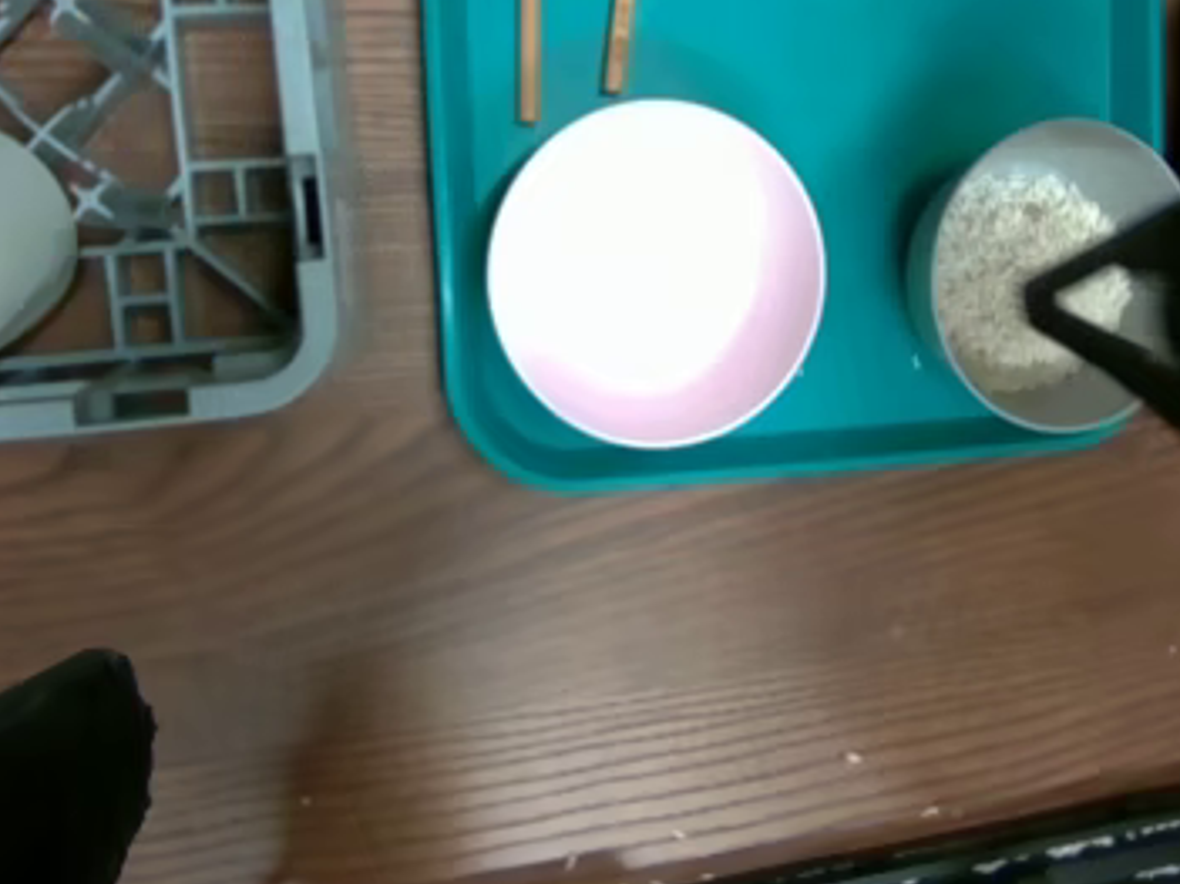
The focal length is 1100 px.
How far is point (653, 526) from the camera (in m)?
0.435
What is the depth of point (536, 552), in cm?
42.4
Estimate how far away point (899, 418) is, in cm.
45.5
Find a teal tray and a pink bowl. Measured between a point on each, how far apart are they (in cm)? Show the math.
Teal tray: pixel (889, 48), depth ≈ 44.3 cm
Pink bowl: pixel (657, 243), depth ≈ 40.6 cm
Difference across the image ≈ 12.4 cm
Depth difference = 44.3 - 40.6 = 3.7 cm
Straight-line distance = √(difference across the image² + depth difference²) = √(12.4² + 3.7²) = 12.9 cm
